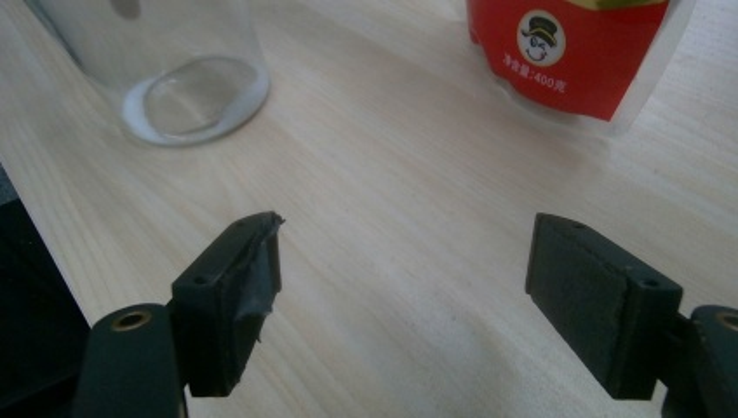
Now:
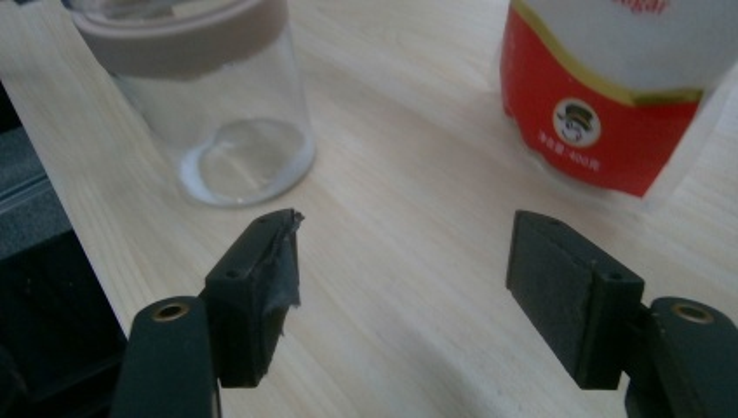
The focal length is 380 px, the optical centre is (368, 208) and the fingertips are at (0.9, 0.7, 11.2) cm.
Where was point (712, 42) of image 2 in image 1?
out of view
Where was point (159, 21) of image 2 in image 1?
out of view
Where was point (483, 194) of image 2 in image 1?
[446, 124]
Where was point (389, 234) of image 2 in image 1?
[344, 166]
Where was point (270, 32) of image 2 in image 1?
out of view
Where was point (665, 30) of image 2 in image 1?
out of view
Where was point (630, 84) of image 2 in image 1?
out of view
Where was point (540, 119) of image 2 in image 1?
[505, 40]
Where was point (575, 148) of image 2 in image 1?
[540, 69]
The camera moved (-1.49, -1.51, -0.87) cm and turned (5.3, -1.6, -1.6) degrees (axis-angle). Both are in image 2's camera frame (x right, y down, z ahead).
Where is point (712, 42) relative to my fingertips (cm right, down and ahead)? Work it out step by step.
Same point in image 1: out of view, so can't triangulate
Estimated depth ≈ 12.0 cm
Right of the camera = (x − centre x) × depth / focal length = (712 − 368) × 12.0 / 380 = 10.9 cm
Down from the camera = (y − centre y) × depth / focal length = (42 − 208) × 12.0 / 380 = -5.2 cm
Offset = (right, down, depth) − fingertips = (10.9, -5.2, 12.0) − (0.9, 0.7, 11.2) = (10.0, -5.9, 0.8) cm
Is that point where the fingertips would close? no
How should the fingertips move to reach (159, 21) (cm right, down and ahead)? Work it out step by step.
Same point in image 1: out of view, so can't triangulate
Estimated depth ≈ 12.5 cm
Right of the camera = (x − centre x) × depth / focal length = (159 − 368) × 12.5 / 380 = -6.9 cm
Down from the camera = (y − centre y) × depth / focal length = (21 − 208) × 12.5 / 380 = -6.2 cm
Offset = (right, down, depth) − fingertips = (-6.9, -6.2, 12.5) − (0.9, 0.7, 11.2) = (-7.8, -6.9, 1.3) cm
Is that point where the fingertips would close? no
